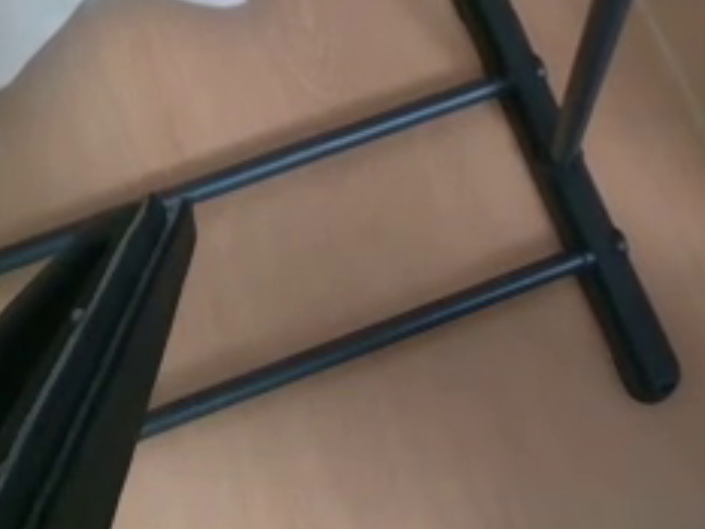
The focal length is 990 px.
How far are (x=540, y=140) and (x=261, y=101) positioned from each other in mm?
241

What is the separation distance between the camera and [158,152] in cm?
86.2

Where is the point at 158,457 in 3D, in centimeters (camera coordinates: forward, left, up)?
(77.9, 14.3, -14.7)

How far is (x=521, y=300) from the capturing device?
798 mm

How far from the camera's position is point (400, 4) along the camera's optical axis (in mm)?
890

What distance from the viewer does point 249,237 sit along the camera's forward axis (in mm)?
833

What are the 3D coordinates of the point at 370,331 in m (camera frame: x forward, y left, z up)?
(0.787, -0.017, -0.052)

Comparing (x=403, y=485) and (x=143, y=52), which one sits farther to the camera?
(x=143, y=52)

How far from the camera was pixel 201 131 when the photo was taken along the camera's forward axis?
865 mm

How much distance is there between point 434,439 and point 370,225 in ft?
0.605

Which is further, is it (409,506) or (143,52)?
(143,52)

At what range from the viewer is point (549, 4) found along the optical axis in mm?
879

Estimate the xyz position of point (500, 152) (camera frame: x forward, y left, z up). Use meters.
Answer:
(0.839, -0.128, 0.096)

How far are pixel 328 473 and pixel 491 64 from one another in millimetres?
369

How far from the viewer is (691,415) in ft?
2.491

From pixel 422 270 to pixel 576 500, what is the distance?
219 mm

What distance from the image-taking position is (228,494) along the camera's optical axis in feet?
2.519

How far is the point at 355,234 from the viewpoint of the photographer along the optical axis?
827mm

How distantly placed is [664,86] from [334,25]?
11.63 inches

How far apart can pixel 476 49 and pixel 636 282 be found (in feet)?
0.837
